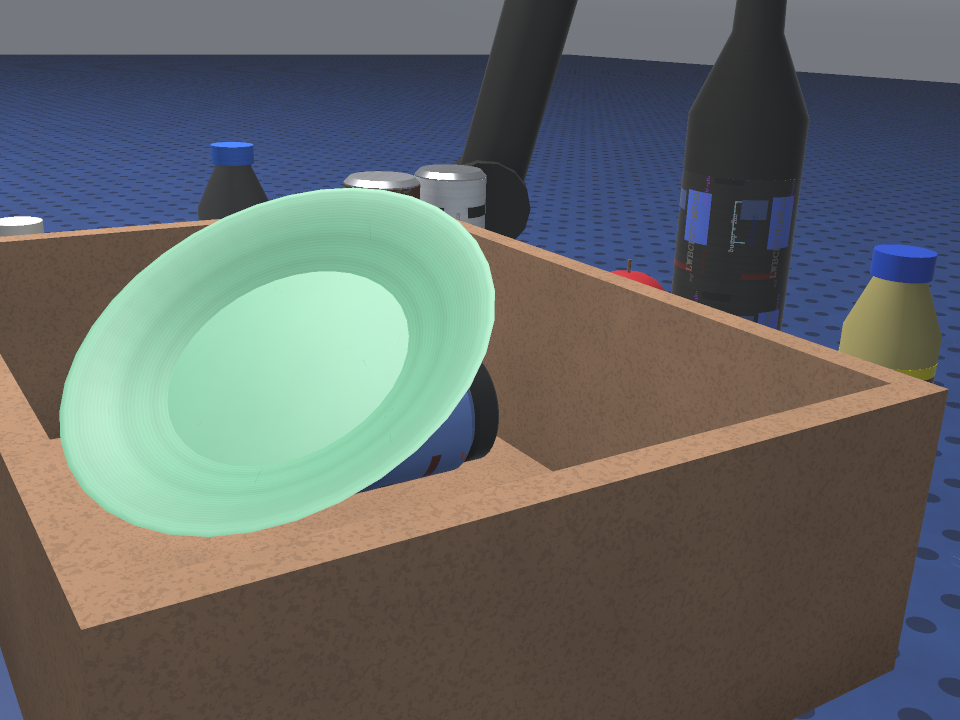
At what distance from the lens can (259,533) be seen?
1.594 feet

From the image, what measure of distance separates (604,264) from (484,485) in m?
0.55

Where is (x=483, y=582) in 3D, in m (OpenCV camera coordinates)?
(0.001, 0.059, 0.268)

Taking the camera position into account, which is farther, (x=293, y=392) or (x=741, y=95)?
(x=741, y=95)

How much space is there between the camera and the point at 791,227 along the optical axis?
0.65m

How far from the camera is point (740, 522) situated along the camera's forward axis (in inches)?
12.63

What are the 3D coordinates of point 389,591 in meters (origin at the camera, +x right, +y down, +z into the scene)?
(-0.023, 0.058, 0.251)

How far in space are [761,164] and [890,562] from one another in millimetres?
315

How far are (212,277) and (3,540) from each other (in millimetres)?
236

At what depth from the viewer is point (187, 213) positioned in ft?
4.04

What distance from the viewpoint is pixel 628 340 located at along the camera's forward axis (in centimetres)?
49.0

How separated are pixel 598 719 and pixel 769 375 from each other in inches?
6.73

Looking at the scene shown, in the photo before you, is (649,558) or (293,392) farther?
(293,392)

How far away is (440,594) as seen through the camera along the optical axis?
260mm

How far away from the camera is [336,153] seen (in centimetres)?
177.9

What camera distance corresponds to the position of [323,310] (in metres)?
0.51

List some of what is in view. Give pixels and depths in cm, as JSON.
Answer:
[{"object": "plate", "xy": [277, 362], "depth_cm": 49.0}]

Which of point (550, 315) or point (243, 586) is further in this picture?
point (550, 315)
